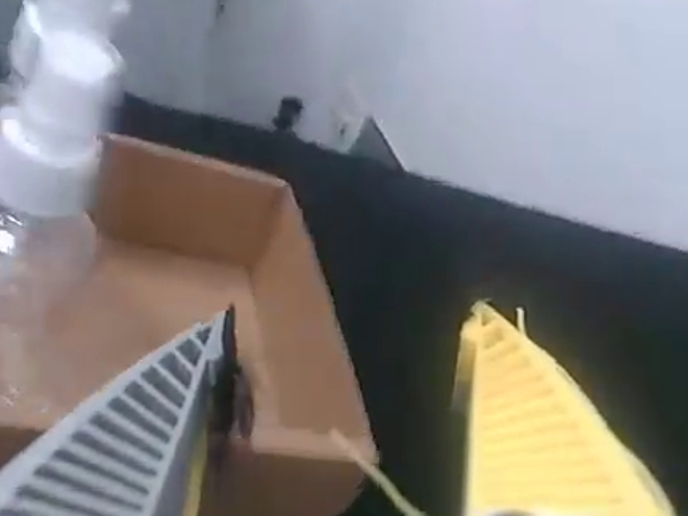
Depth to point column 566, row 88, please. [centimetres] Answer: 89.3 centimetres
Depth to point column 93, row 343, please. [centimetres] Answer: 29.4 centimetres
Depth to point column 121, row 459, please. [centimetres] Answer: 9.1 centimetres
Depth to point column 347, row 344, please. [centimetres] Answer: 36.8 centimetres
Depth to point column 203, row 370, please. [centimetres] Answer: 11.1 centimetres
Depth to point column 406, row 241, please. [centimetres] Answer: 48.0 centimetres
